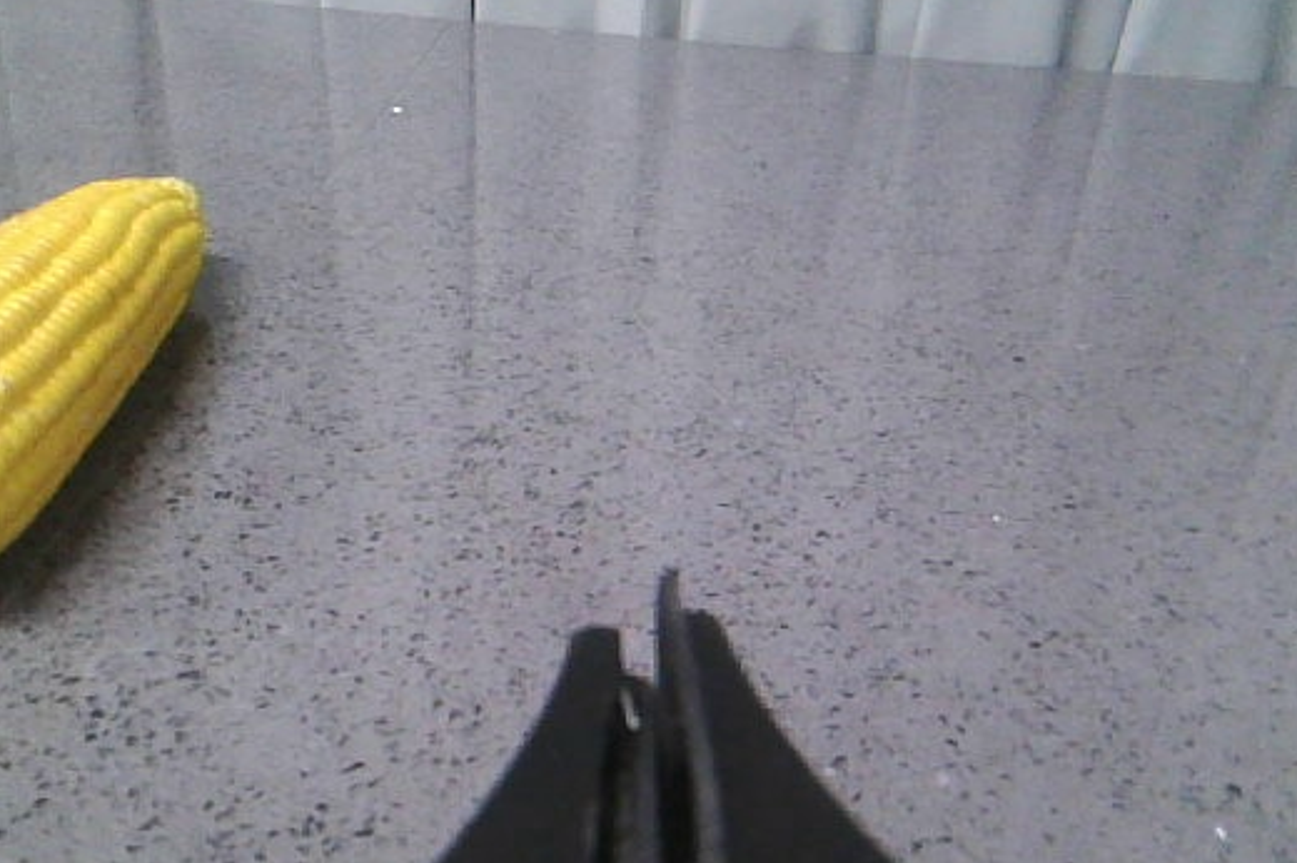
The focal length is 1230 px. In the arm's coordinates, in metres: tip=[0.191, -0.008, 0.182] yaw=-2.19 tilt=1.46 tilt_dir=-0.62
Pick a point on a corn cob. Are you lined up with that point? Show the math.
Corn cob: at (11, 372)
Spot straight below the gripper: below the image
Gap right in the image ≈ -0.123 m
Gap up in the image ≈ 0.128 m
Image right, in the arm's axes = (cos(yaw), sin(yaw)) = (cos(-2.19), sin(-2.19)) = (-0.580, -0.814)
Image up, in the arm's axes = (-sin(yaw), cos(yaw)) = (0.814, -0.580)
Move = gap right · image right + gap up · image up = -0.123 · (-0.580, -0.814) + 0.128 · (0.814, -0.580) = (0.176, 0.026) m
New position = tip + move = (0.191, -0.008) + (0.176, 0.026) = (0.367, 0.018) m
Length of the move = √(0.176² + 0.026²) = 0.178 m
Lined up (within 0.02 m)? 0.178 ≥ 0.02, so no
